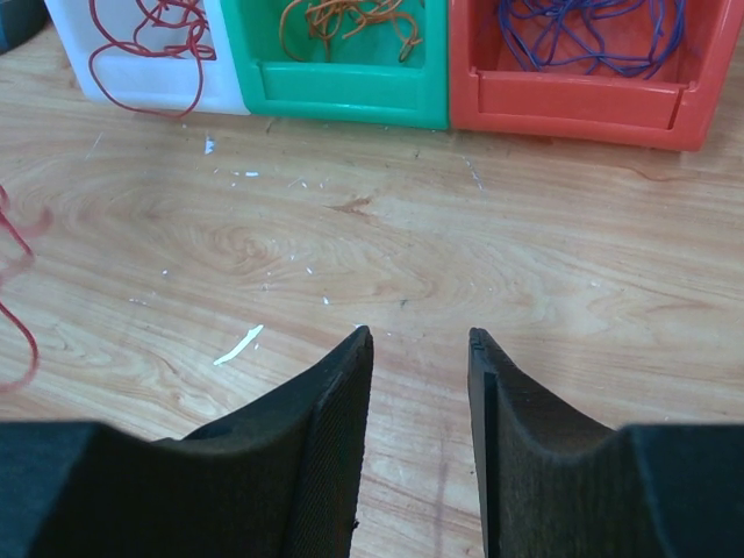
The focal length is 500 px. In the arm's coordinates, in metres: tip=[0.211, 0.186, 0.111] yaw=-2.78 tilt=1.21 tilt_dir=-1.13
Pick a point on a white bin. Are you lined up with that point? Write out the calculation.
White bin: pixel (150, 81)
Spot straight below the gripper: (474, 384)
Error right in the image ≈ -0.185 m
Error up in the image ≈ 0.175 m
Image right, in the arm's axes = (cos(yaw), sin(yaw)) = (cos(-2.78), sin(-2.78)) = (-0.935, -0.354)
Image up, in the arm's axes = (-sin(yaw), cos(yaw)) = (0.354, -0.935)
Move = error right × image right + error up × image up = -0.185 × (-0.935, -0.354) + 0.175 × (0.354, -0.935) = (0.235, -0.098) m
Target = tip + move = (0.211, 0.186) + (0.235, -0.098) = (0.446, 0.088) m
Distance to move = √(0.235² + (-0.098)²) = 0.255 m
Lined up (within 0.02 m)? 0.255 ≥ 0.02, so no
